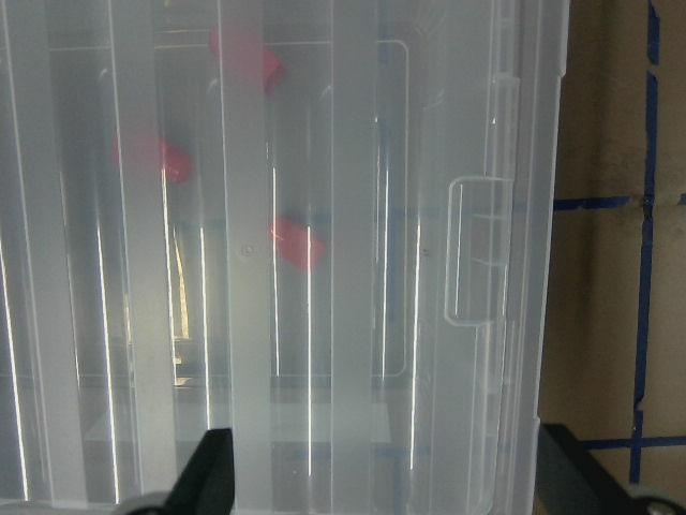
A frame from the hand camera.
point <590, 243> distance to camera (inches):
18.1
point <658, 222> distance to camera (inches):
17.9
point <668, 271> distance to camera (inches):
18.2
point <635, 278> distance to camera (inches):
18.2
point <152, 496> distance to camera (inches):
11.7
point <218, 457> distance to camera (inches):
5.1
